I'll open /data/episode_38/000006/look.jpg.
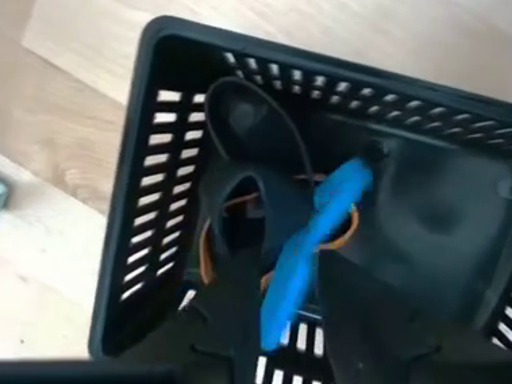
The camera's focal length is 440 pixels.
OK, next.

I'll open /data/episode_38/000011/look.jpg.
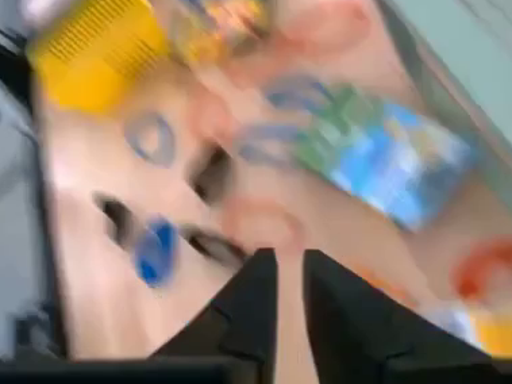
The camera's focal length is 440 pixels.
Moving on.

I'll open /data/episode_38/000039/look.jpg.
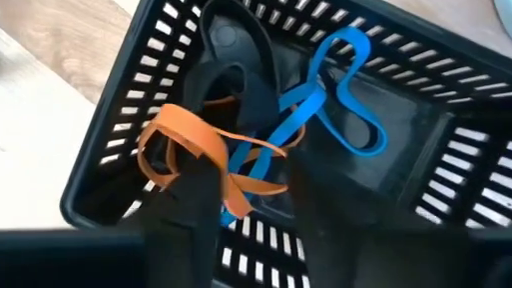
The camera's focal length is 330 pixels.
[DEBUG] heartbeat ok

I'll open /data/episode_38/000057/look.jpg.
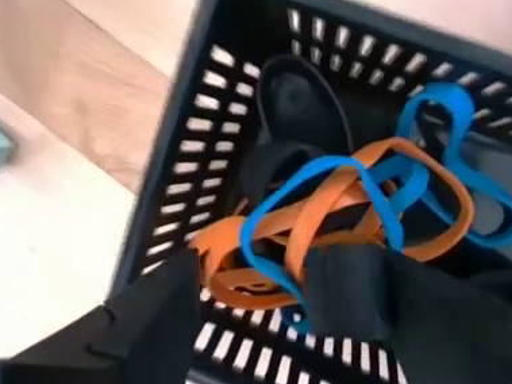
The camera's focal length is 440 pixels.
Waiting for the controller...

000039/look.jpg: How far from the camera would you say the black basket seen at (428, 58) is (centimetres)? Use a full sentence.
Along the camera's viewing axis, the black basket seen at (428, 58) is 11.7 centimetres out.

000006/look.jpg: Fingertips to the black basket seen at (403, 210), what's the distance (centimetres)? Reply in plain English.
Straight-line range from the fingertips to the black basket seen at (403, 210): 7.9 centimetres.

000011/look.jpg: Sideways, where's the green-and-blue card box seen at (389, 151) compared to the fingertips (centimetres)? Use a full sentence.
I need to move sideways to line up with the green-and-blue card box seen at (389, 151), and the move is 8.6 centimetres to the right.

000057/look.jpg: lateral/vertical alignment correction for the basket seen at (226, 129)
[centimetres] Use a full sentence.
Lining up the fingers on the basket seen at (226, 129) means moving them 2.0 centimetres to the left and 2.3 centimetres up.

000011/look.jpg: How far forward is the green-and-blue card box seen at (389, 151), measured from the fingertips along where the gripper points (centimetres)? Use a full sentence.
Moving straight along its axis, the tool tip reaches the level of the green-and-blue card box seen at (389, 151) after 20.5 centimetres.

